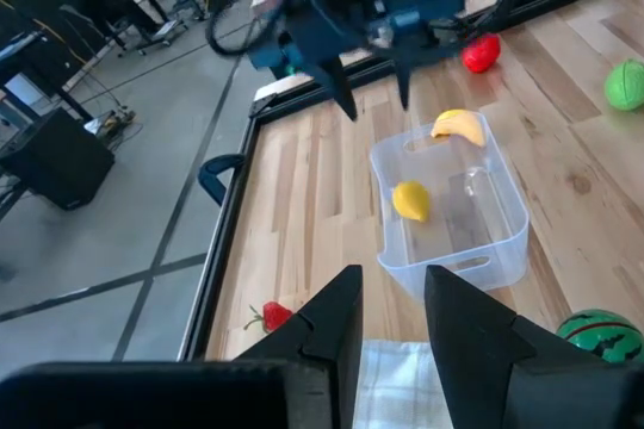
[request] How distant is the strawberry at x=273, y=316 from the red fruit at x=480, y=54? In meters, please. Just the number.
[reply] 0.510
[request] Need depth of the small yellow fruit at x=412, y=194 from the camera. In meters, please. Just the number.
[reply] 0.473
[request] Jaw opening for the small yellow fruit at x=412, y=194? In meters, please. Just the number.
[reply] 0.044
[request] If I'm looking through this camera, how far away is the red fruit at x=480, y=54? In meters, please. Just the number.
[reply] 0.622
